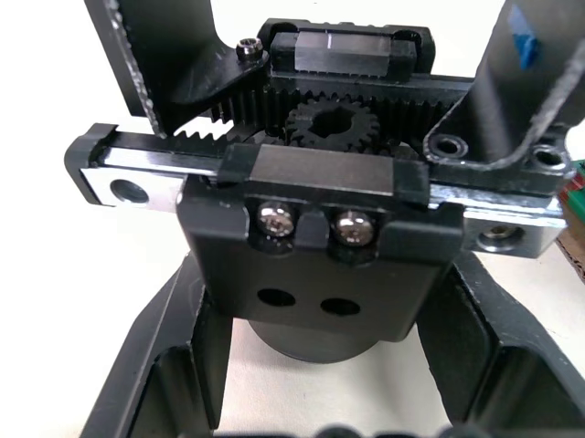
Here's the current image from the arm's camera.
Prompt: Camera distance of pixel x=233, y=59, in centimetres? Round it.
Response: 7 centimeters.

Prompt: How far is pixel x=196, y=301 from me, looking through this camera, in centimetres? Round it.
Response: 7 centimeters.

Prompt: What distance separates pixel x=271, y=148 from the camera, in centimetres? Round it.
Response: 6 centimeters.

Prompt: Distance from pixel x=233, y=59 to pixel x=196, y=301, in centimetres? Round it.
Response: 5 centimeters.

